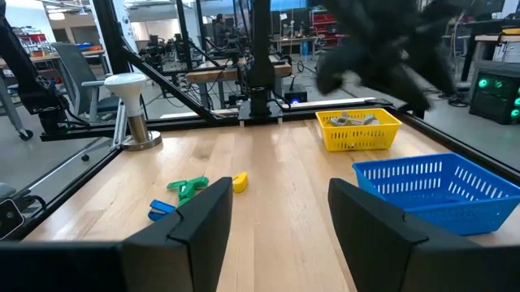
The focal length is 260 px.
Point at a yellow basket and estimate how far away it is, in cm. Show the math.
Location: (357, 128)
Edge pixels: (321, 131), (399, 128)
Size in pixels = √((399 - 321)² + (131 - 128)²) = 78 px
True size ≈ 15.5 cm
Depth = focal length · true size / size in pixels = 260 · 15.5 / 78 = 51.7 cm
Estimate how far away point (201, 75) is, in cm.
141.8
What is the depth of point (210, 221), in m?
0.07
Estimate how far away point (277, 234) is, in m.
0.35
